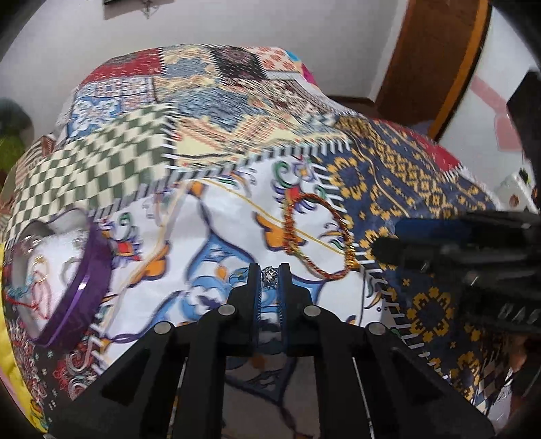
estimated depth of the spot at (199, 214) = 13.2 cm.
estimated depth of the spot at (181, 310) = 10.7 cm.
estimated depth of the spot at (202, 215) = 13.3 cm.
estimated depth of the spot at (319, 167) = 17.2 cm.
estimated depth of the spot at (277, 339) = 10.3 cm.
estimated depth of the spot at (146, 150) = 14.1 cm.
